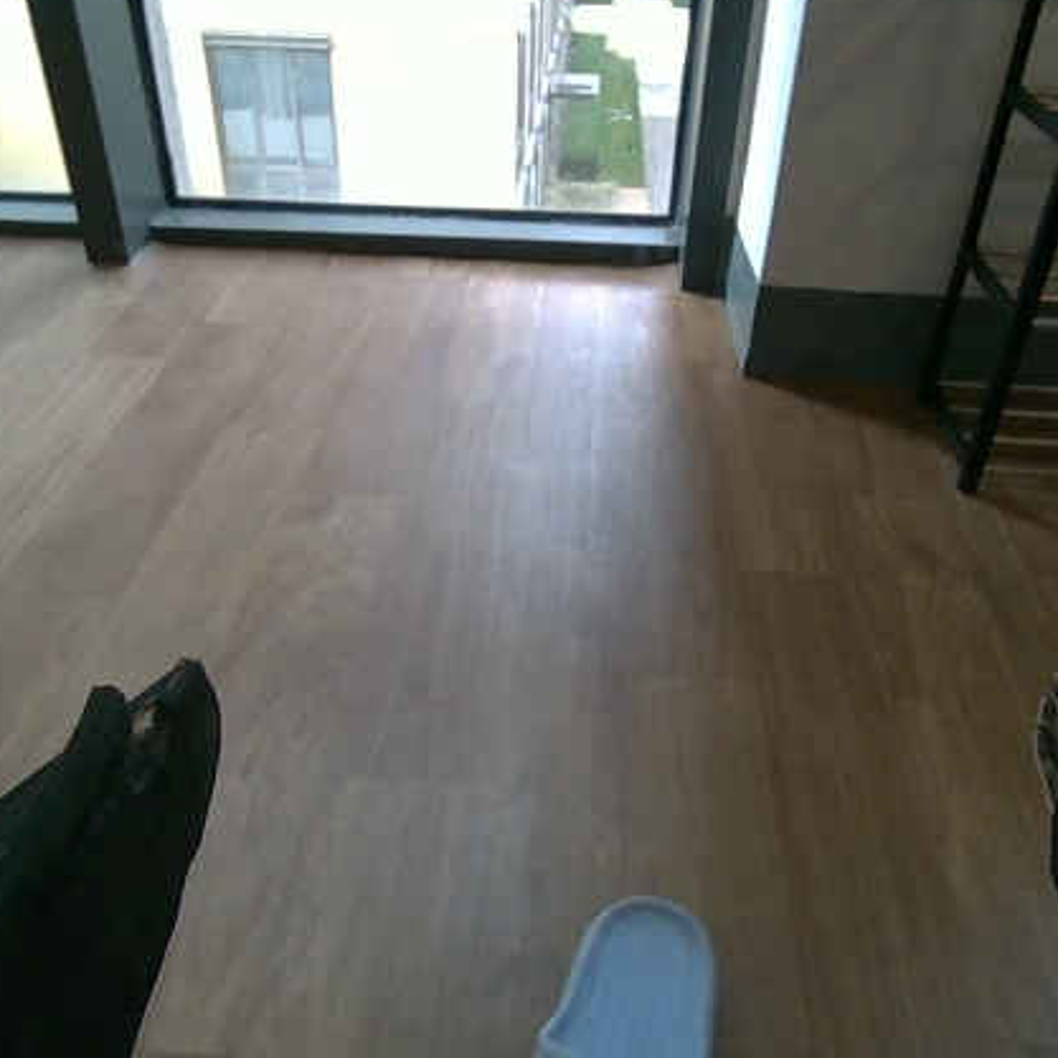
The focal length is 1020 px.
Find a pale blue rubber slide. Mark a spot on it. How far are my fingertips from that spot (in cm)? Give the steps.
Where the fingertips would meet: at (617, 697), depth: about 10.2 cm
Pale blue rubber slide: at (635, 1013), depth: about 54.7 cm
Ahead = object depth - fingertip depth = 54.7 - 10.2 = 44.5 cm
Right of the fingertips: about 4.9 cm
Down from the fingertips: about 26.6 cm
Distance = sqrt(ahead^2 + right^2 + down^2) = sqrt(44.5^2 + 4.9^2 + 26.6^2) = 52.1 cm
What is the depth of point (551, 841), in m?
0.65
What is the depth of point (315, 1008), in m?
0.56
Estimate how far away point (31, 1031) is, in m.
0.07
